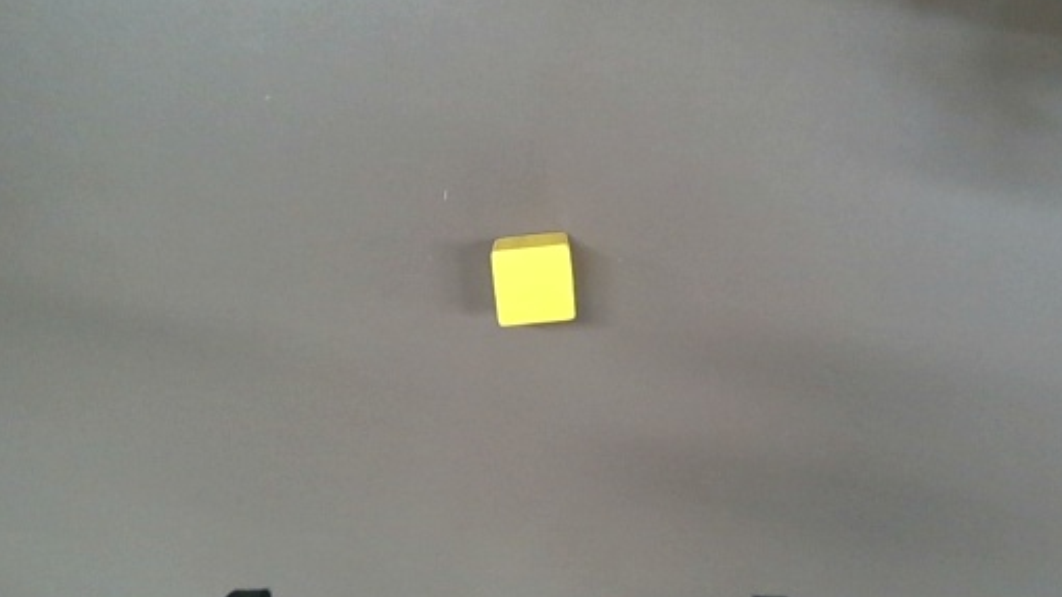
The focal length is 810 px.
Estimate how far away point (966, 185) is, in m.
0.545
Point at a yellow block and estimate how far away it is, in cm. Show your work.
Position in the image: (533, 264)
Opposite edges: (493, 283), (572, 275)
Span in the image = √((572 − 493)² + (283 − 275)²) = 79 px
Physical span ≈ 5.0 cm
Distance = focal length × physical span ÷ span in the image = 810 × 5.0 ÷ 79 = 51.3 cm
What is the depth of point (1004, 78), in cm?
52.7
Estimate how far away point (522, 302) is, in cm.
51.5
